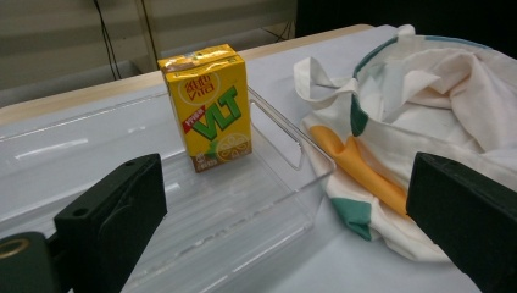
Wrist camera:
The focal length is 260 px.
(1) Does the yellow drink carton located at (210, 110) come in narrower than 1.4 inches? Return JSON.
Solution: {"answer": false}
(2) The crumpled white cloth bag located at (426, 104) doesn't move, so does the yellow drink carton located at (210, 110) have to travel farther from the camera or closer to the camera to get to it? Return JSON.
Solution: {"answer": "farther"}
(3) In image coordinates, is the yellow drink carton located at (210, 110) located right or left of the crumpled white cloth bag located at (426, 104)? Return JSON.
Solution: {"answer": "left"}
